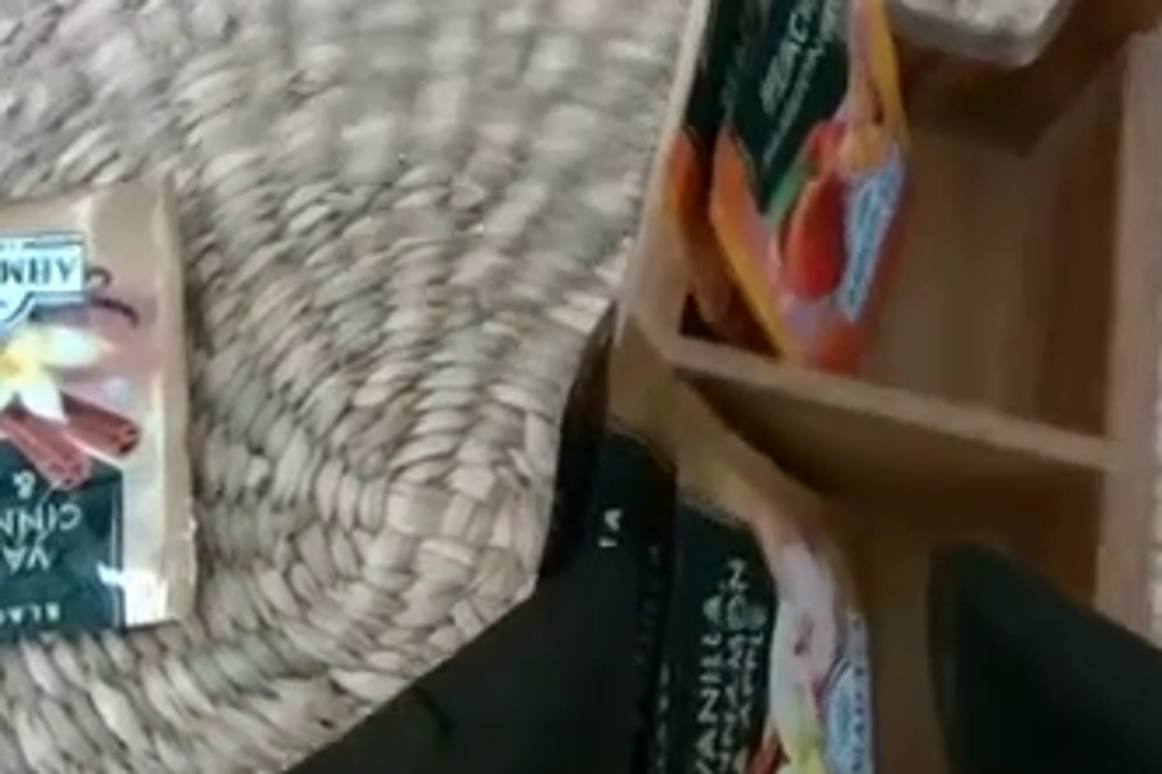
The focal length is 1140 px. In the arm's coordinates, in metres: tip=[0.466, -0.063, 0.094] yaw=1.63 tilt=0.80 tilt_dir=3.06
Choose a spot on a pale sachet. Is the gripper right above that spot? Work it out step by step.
Pale sachet: at (764, 726)
Spot straight below the gripper: (739, 664)
Gap right in the picture ≈ 0.006 m
Gap up in the picture ≈ -0.005 m
Picture right, in the arm's axes = (cos(yaw), sin(yaw)) = (cos(1.63), sin(1.63)) = (-0.059, 0.998)
Picture up, in the arm's axes = (-sin(yaw), cos(yaw)) = (-0.998, -0.059)
Move = gap right × picture right + gap up × picture up = 0.006 × (-0.059, 0.998) + (-0.005) × (-0.998, -0.059) = (0.005, 0.006) m
Goal = tip + move = (0.466, -0.063) + (0.005, 0.006) = (0.471, -0.057) m
Length of the move = √(0.005² + 0.006²) = 0.008 m
Lined up (within 0.02 m)? 0.008 < 0.02, so yes
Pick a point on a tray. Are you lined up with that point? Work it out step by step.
Tray: at (1065, 376)
Spot straight below the gripper: (739, 664)
Gap right in the picture ≈ 0.057 m
Gap up in the picture ≈ 0.051 m
Picture right, in the arm's axes = (cos(yaw), sin(yaw)) = (cos(1.63), sin(1.63)) = (-0.059, 0.998)
Picture up, in the arm's axes = (-sin(yaw), cos(yaw)) = (-0.998, -0.059)
Move = gap right × picture right + gap up × picture up = 0.057 × (-0.059, 0.998) + 0.051 × (-0.998, -0.059) = (-0.054, 0.054) m
Goal = tip + move = (0.466, -0.063) + (-0.054, 0.054) = (0.412, -0.009) m
Length of the move = √((-0.054)² + 0.054²) = 0.076 m
Lined up (within 0.02 m)? 0.076 ≥ 0.02, so no
